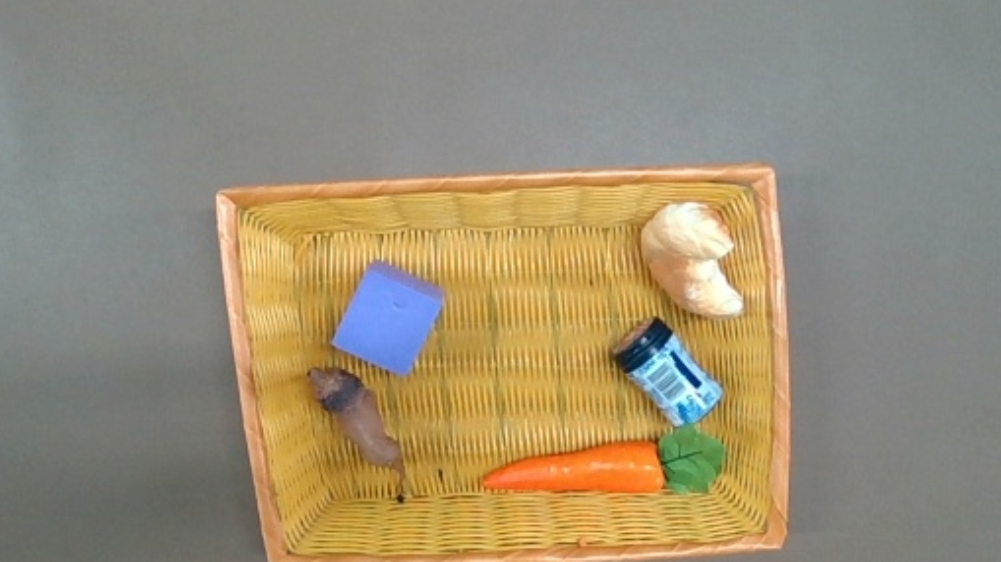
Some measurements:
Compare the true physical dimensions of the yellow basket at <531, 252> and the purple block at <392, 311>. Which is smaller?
the purple block
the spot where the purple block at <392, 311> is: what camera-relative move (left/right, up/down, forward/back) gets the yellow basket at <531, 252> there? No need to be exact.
left by 10cm, down by 5cm, back by 5cm
